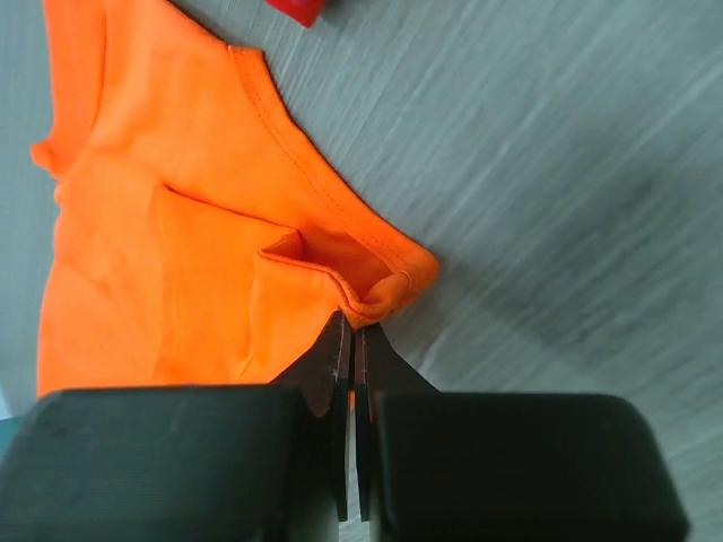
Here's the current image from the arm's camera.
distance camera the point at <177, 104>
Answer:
about 9.5 in
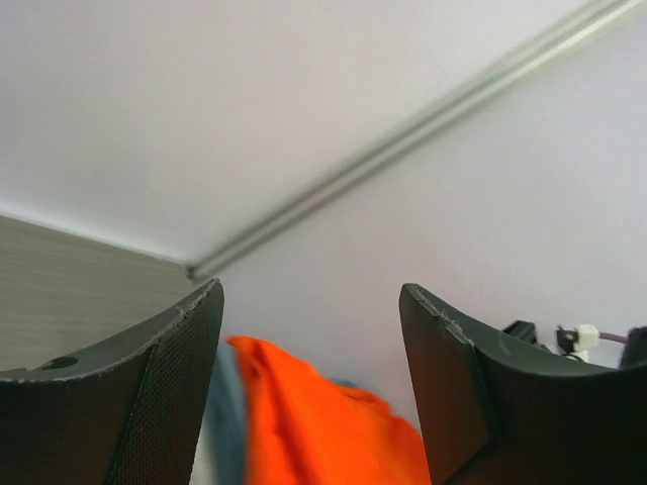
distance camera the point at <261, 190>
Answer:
about 20.5 in
